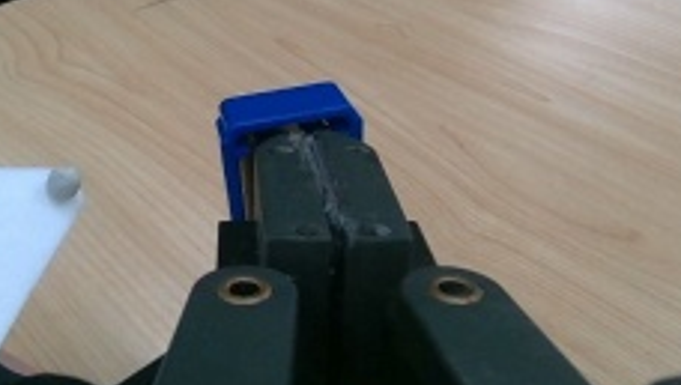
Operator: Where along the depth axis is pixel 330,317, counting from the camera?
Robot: 3.2 inches or so.
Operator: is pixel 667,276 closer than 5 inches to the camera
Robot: Nope
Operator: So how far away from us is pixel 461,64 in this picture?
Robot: Maybe 14.5 inches.
